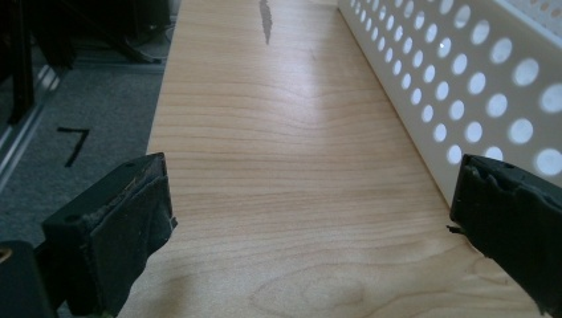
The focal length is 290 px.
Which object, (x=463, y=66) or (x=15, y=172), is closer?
(x=463, y=66)

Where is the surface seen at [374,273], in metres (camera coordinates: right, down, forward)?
(0.039, 0.047, 0.119)

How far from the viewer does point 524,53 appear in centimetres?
10.6

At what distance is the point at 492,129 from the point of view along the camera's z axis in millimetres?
117

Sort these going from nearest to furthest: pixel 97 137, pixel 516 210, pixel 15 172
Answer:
pixel 516 210, pixel 15 172, pixel 97 137

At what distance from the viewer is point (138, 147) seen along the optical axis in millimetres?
950

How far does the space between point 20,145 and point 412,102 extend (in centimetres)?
113.3

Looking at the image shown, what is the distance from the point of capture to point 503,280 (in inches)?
4.93

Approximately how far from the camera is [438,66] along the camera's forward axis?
0.151 meters

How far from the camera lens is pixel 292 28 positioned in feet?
0.819

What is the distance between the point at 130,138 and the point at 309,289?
101.1cm

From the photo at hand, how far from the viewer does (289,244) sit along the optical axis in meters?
0.121

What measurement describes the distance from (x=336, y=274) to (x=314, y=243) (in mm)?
15

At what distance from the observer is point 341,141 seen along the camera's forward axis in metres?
0.167

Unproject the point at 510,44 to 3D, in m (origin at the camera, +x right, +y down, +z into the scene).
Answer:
(0.090, -0.045, 0.111)

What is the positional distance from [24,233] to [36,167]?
21.6 cm

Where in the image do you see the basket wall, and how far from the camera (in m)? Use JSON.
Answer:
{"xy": [477, 73], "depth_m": 0.127}

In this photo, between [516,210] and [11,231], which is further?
[11,231]
